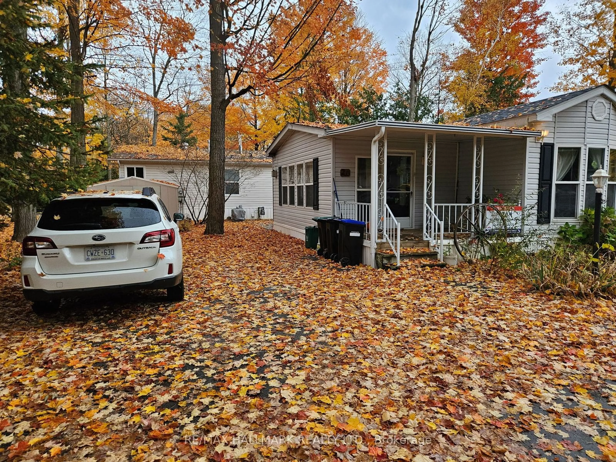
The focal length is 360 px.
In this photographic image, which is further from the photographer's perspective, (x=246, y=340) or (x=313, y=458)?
(x=246, y=340)

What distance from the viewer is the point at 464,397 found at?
3.07 meters

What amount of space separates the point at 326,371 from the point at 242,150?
2497 cm

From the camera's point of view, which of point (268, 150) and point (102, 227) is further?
point (268, 150)

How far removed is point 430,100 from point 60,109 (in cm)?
2172

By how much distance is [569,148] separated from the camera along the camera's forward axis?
977 cm

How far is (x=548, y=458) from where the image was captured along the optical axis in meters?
2.37

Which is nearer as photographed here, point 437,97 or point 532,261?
point 532,261

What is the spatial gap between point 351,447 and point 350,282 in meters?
4.66

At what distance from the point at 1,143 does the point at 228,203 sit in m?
17.2

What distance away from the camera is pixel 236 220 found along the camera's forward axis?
21.7 meters

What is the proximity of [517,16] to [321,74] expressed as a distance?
15572 mm

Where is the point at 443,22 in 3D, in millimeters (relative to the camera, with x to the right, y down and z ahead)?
(7453, -11454, 19984)

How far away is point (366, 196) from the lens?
417 inches

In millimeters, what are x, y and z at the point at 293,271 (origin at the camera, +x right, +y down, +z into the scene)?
(-333, 910, 8188)

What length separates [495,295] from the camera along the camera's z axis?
19.9ft

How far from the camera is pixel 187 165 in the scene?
65.9ft

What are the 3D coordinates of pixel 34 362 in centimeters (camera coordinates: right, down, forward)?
(-278, 134, 371)

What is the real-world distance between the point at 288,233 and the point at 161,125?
24133 mm

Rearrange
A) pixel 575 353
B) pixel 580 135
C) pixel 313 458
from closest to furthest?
pixel 313 458 → pixel 575 353 → pixel 580 135

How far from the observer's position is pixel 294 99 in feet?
76.4

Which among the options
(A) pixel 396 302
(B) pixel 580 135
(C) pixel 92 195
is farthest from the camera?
(B) pixel 580 135

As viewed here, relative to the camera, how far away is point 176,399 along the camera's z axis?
120 inches
